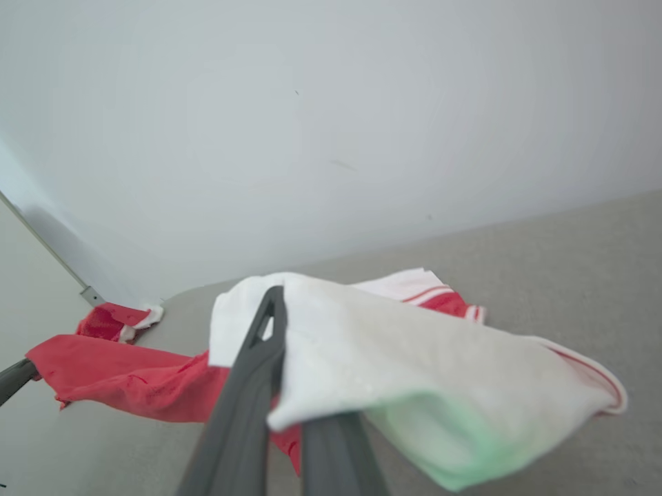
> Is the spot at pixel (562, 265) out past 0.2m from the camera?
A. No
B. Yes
B
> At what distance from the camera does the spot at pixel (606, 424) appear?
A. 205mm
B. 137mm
A
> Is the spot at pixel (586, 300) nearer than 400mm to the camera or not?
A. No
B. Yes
B
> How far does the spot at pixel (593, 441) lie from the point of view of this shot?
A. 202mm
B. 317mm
A
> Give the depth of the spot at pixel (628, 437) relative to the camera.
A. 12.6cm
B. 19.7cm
B
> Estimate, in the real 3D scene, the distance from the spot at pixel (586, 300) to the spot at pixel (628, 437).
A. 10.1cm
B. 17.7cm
A
